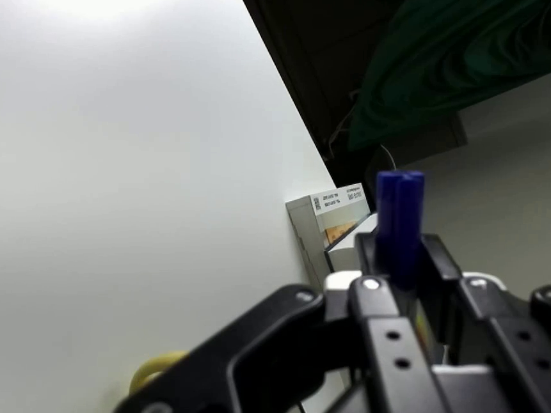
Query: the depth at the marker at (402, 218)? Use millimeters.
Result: 147mm
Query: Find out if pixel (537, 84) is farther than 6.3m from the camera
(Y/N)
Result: N
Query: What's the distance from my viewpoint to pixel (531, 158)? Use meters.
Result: 2.504m
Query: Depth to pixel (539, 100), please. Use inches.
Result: 107.8in
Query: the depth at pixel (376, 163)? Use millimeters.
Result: 2386mm
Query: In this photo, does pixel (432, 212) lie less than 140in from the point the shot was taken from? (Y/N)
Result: Y
